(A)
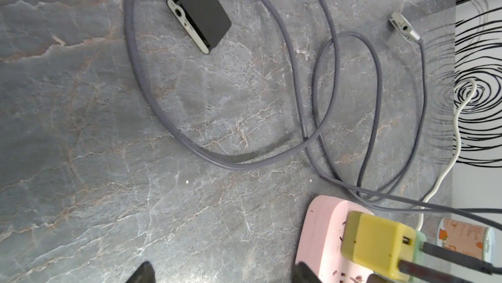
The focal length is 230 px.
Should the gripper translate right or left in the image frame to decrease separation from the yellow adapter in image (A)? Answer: right
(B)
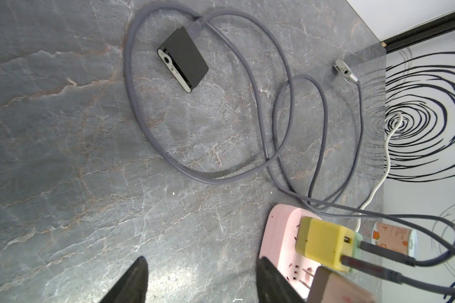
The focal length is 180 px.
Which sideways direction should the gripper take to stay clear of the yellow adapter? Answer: left
